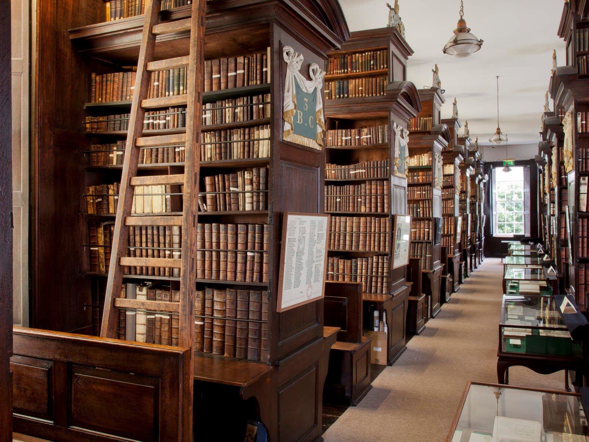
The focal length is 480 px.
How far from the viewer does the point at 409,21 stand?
292 inches

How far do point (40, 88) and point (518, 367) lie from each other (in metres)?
5.70

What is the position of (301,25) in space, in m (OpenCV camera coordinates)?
(0.05, -1.30, 3.20)

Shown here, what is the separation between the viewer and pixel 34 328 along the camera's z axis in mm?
2898

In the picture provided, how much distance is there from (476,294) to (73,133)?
374 inches

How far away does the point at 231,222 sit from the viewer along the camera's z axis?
3.52 m

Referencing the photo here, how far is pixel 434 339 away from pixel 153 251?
4800 mm

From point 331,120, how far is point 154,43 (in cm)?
336

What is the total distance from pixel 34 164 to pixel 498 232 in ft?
66.4

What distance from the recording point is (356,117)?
5986 millimetres

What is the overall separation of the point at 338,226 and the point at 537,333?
2.62 meters

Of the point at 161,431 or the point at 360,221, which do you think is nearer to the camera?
the point at 161,431

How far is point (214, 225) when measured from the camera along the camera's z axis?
10.5ft

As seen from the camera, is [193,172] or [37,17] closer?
[193,172]

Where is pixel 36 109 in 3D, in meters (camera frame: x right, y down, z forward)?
(-1.80, -0.78, 3.39)

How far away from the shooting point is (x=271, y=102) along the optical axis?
9.78 ft

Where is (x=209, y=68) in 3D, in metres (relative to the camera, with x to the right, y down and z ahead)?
(-0.58, -1.04, 3.29)

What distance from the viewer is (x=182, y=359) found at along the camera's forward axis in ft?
7.63

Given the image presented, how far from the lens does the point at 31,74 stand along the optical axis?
3427 millimetres

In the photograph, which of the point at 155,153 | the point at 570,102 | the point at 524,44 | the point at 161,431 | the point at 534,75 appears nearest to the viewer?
the point at 161,431

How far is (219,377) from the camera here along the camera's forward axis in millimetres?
2678

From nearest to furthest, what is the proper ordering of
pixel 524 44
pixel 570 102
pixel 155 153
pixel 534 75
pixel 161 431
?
pixel 161 431 < pixel 155 153 < pixel 570 102 < pixel 524 44 < pixel 534 75

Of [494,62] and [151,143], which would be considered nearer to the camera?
[151,143]
